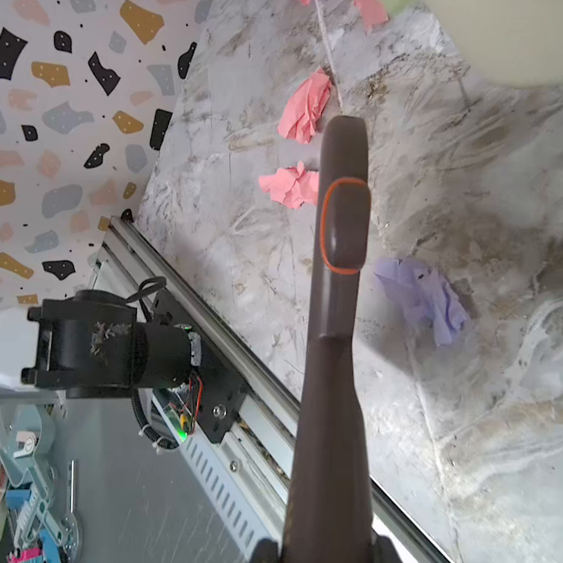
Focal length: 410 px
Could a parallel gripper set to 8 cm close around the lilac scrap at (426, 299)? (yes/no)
yes
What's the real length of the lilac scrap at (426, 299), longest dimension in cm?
approx. 7.9 cm
